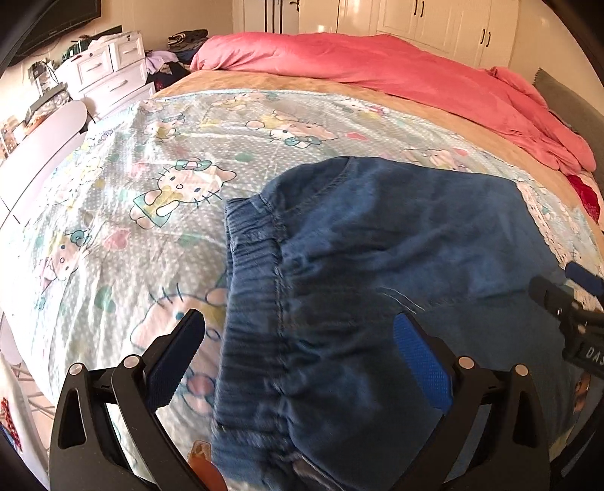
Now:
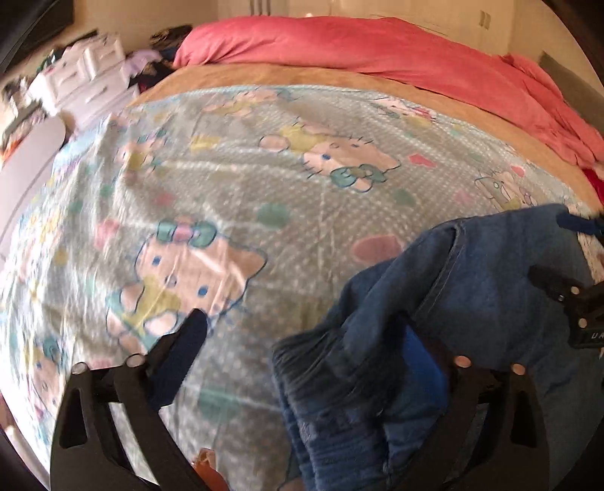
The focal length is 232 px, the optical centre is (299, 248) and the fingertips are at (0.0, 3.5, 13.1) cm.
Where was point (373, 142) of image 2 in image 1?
[323, 125]
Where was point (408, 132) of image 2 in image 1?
[355, 121]
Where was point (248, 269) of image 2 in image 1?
[224, 178]
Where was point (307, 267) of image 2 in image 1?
[257, 178]
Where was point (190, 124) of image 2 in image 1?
[202, 113]
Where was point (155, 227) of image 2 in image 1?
[174, 163]
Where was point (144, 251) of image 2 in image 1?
[165, 175]
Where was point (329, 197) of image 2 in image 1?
[280, 150]
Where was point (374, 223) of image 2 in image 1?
[304, 162]
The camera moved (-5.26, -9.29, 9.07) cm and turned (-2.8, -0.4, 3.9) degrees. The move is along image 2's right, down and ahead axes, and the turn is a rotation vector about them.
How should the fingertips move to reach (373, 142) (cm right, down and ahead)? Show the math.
Same point in image 1: (323, 125)
Lens distortion: too large to triangulate
Depth ≈ 21.5 cm
Right of the camera ≈ 7.7 cm
Down from the camera ≈ -11.0 cm
From the fingertips = (right, down, depth) − fingertips = (7.7, -11.0, 21.5) − (0.0, 3.5, 13.1) = (7.7, -14.5, 8.4) cm
Between the fingers? no
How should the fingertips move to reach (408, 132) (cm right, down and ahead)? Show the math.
Same point in image 1: (355, 121)
Lens distortion: too large to triangulate
Depth ≈ 23.4 cm
Right of the camera ≈ 13.2 cm
Down from the camera ≈ -14.1 cm
From the fingertips = (right, down, depth) − fingertips = (13.2, -14.1, 23.4) − (0.0, 3.5, 13.1) = (13.2, -17.6, 10.3) cm
Between the fingers? no
